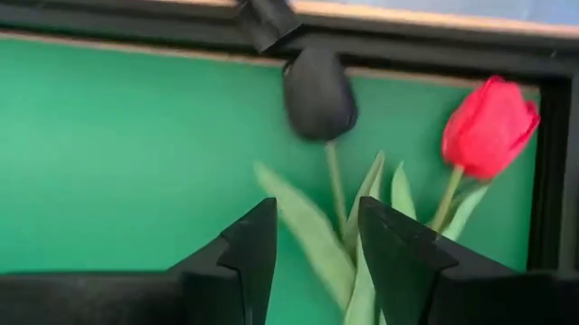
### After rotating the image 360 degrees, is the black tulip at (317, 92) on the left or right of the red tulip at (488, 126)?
left

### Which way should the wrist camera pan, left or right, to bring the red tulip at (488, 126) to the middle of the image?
right

